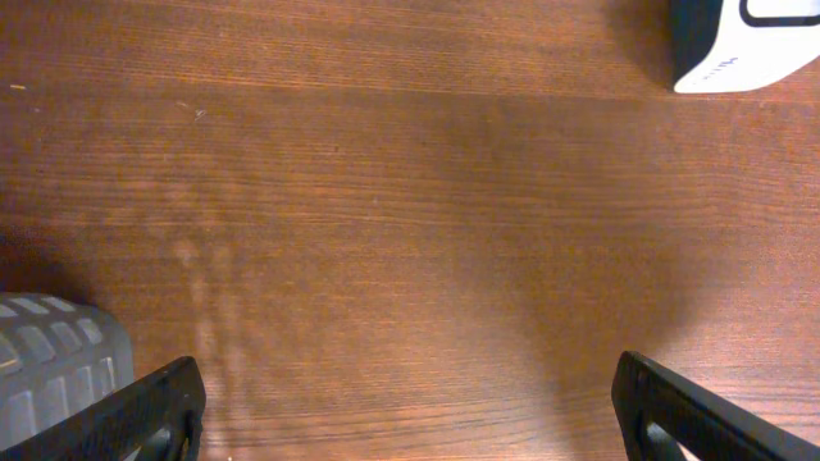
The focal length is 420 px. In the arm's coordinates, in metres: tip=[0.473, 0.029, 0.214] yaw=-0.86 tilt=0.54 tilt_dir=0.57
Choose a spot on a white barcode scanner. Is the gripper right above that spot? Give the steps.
White barcode scanner: at (747, 40)
Going straight down, the gripper lands at: (385, 297)
Error right in the image ≈ 0.249 m
Error up in the image ≈ 0.182 m
Image right, in the arm's axes = (cos(yaw), sin(yaw)) = (cos(-0.86), sin(-0.86)) = (0.652, -0.758)
Image up, in the arm's axes = (-sin(yaw), cos(yaw)) = (0.758, 0.652)
Move = error right × image right + error up × image up = 0.249 × (0.652, -0.758) + 0.182 × (0.758, 0.652) = (0.300, -0.070) m
New position = tip + move = (0.473, 0.029) + (0.300, -0.070) = (0.773, -0.041) m
Distance to move = √(0.300² + (-0.070)²) = 0.308 m
Lined up (within 0.02 m)? 0.308 ≥ 0.02, so no
